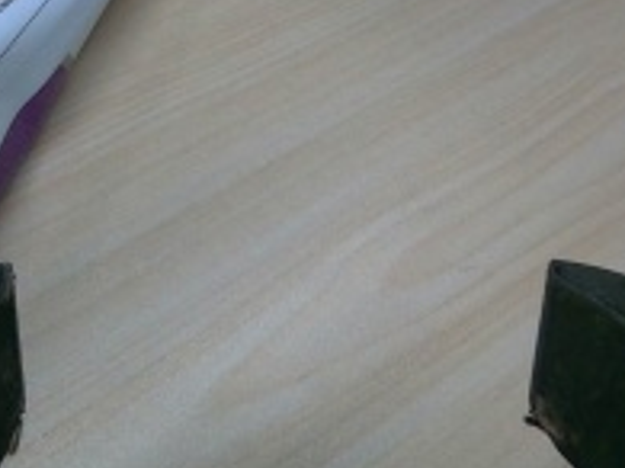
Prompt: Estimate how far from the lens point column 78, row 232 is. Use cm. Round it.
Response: It's 16 centimeters away.

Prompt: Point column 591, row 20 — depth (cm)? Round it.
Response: Approximately 23 centimeters.

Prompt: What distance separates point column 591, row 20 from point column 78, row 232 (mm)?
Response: Approximately 171 millimeters.

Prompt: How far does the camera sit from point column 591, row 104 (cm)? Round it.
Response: Looks like 21 centimeters.

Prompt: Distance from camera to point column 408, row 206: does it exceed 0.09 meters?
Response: yes

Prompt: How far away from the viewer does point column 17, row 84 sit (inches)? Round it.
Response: Its depth is about 6 inches.

